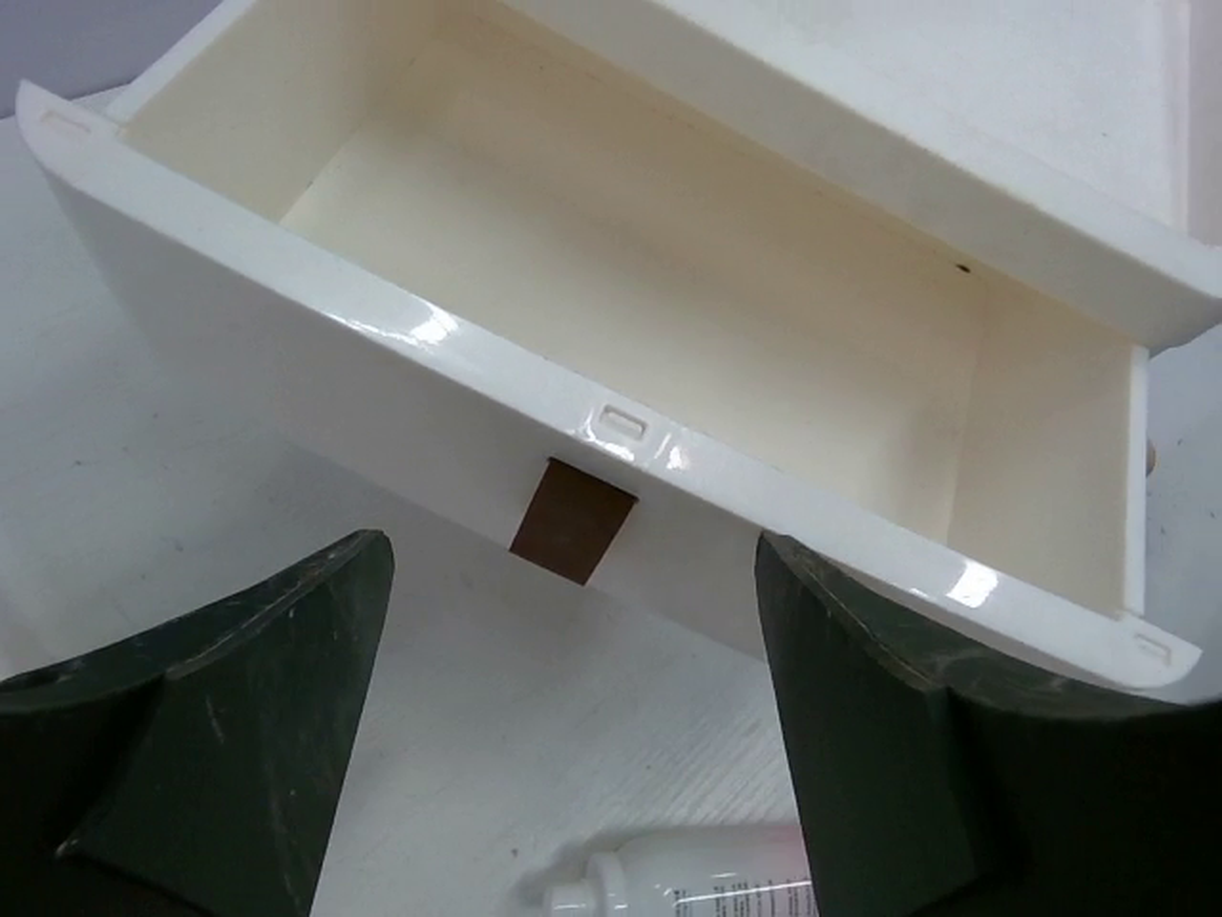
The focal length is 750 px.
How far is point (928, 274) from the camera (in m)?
0.276
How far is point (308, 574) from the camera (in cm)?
11.7
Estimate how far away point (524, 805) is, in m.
0.321
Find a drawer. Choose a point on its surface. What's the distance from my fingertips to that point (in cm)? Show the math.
Where the fingertips would meet: pixel (569, 550), depth ≈ 14.9 cm
Drawer: pixel (642, 243), depth ≈ 25.0 cm
Forward = object depth - fingertip depth = 25.0 - 14.9 = 10.1 cm
Right of the fingertips ≈ 2.1 cm
Down from the fingertips ≈ -9.1 cm
Total distance = √(forward² + right² + down²) = √(10.1² + 2.1² + (-9.1)²) = 13.8 cm
